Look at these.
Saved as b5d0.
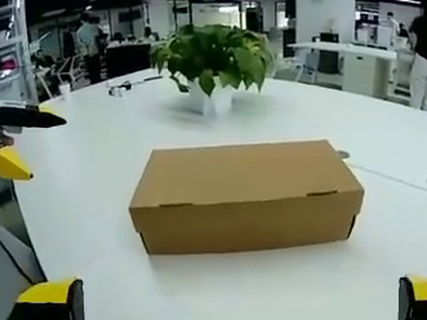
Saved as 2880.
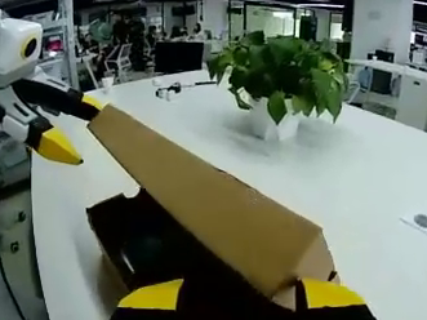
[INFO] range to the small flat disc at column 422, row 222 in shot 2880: 15 in
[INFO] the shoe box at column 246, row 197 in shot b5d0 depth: 12 in
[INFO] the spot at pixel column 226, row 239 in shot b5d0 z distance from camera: 14 in
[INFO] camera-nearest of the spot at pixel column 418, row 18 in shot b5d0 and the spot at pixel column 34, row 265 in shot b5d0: the spot at pixel column 34, row 265 in shot b5d0
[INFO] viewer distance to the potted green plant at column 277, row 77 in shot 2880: 24 in
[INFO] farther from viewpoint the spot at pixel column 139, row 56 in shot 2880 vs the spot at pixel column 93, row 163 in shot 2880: the spot at pixel column 139, row 56 in shot 2880
